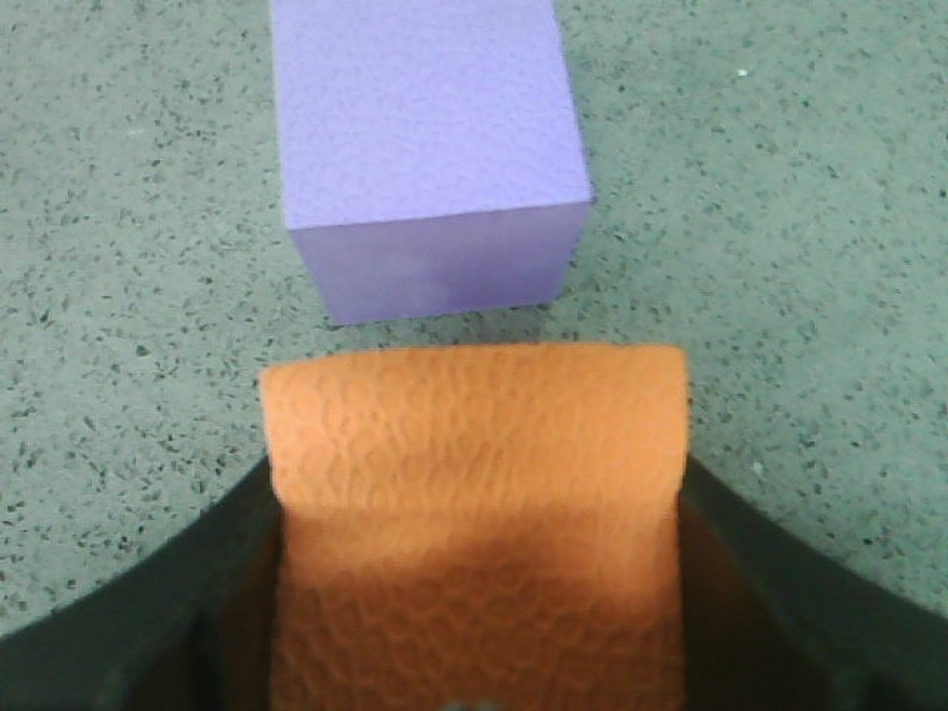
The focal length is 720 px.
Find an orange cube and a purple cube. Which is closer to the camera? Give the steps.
Orange cube: at (476, 445), depth ≈ 9.6 cm
Purple cube: at (428, 147), depth ≈ 14.4 cm
Comparison: 9.6 < 14.4
Closer: orange cube
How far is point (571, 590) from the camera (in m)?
0.09
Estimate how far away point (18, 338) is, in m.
0.19
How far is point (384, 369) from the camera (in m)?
0.10
